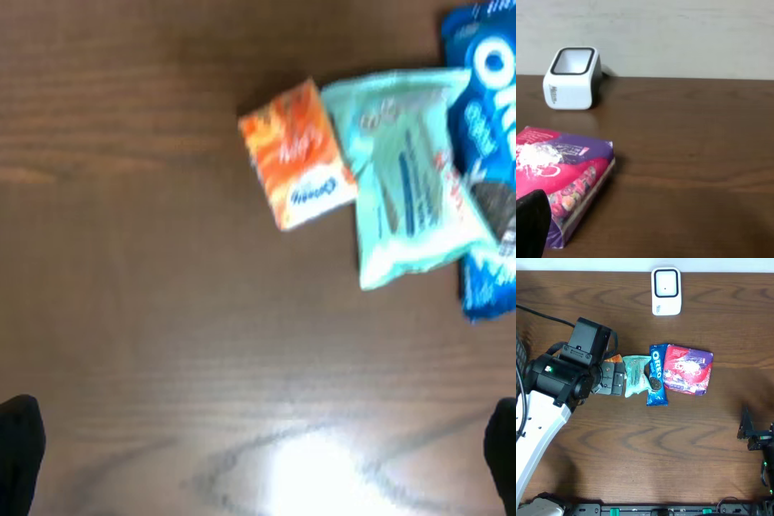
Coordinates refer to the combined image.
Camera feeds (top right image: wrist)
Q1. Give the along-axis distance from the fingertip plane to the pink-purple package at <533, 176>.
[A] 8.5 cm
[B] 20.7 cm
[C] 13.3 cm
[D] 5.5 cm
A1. C

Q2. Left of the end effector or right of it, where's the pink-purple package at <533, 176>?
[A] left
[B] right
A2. A

